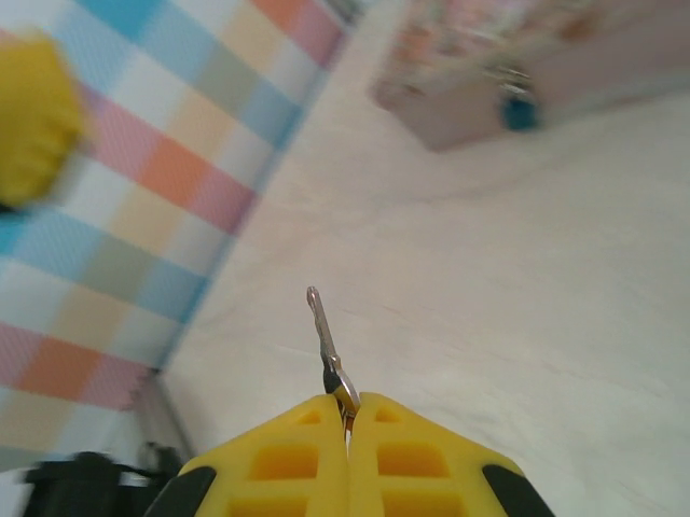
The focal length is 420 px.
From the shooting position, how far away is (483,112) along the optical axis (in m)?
0.337

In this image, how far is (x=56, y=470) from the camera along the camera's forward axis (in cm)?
37.3

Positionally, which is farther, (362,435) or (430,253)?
(430,253)

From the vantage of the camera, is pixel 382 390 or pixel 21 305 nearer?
pixel 382 390

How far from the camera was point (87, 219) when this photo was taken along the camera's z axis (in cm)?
62.0

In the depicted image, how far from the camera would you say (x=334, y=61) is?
712 millimetres

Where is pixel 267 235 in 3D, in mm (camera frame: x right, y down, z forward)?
(-102, -35, 604)

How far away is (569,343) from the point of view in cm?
24.8

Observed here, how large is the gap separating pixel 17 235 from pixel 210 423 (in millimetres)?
378

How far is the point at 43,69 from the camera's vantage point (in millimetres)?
139

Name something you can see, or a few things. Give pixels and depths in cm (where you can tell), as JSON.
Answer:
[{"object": "key", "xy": [323, 329]}, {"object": "padlock", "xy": [520, 111], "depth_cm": 30.8}]

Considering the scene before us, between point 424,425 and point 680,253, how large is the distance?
9.02 inches

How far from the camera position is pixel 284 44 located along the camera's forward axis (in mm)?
734

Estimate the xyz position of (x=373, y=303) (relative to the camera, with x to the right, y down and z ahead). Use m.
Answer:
(0.030, 0.039, 0.384)

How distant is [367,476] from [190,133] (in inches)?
27.64

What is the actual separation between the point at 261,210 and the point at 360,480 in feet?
2.040

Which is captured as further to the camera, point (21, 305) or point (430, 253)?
point (21, 305)

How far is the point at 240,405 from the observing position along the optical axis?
1.528ft
